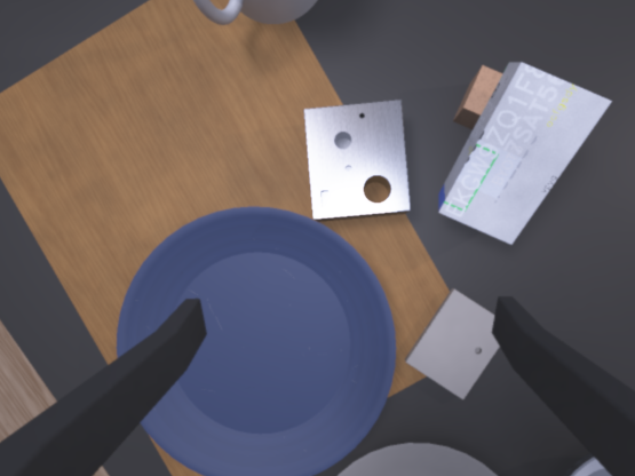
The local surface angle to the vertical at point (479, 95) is 90°.
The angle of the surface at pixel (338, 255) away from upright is 66°.
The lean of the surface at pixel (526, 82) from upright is 62°.
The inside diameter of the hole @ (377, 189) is 2 cm.
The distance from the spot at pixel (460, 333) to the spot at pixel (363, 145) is 18 cm.
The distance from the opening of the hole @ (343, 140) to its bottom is 2 cm.
